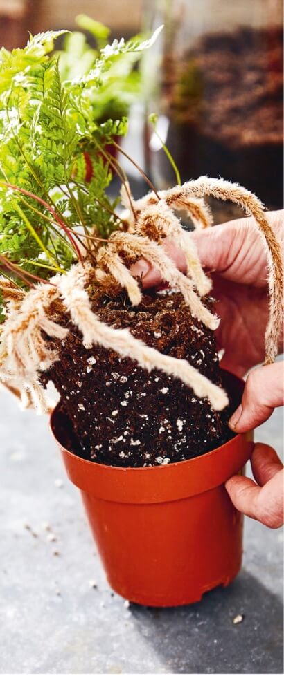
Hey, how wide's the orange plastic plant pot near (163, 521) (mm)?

128

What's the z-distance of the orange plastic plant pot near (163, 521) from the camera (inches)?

20.3

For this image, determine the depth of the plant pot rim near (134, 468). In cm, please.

49.5

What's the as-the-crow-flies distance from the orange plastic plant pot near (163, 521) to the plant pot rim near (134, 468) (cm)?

4.1

